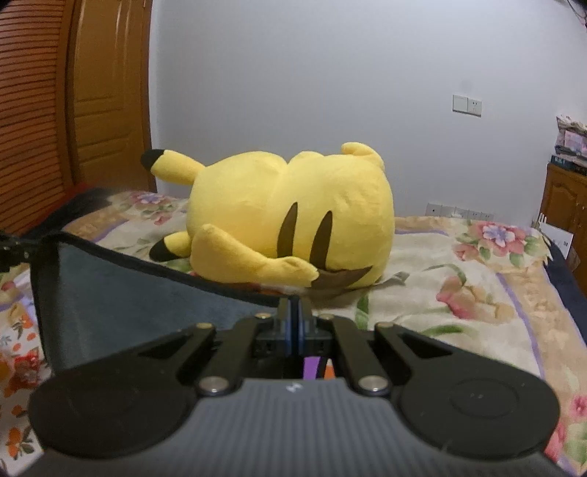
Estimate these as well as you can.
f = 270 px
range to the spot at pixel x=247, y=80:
136.0 cm.
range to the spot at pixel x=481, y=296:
42.0 cm.
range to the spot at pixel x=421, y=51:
103.5 cm.
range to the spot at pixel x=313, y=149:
144.0 cm.
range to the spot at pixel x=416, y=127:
122.4 cm.
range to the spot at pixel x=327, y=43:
115.9 cm.
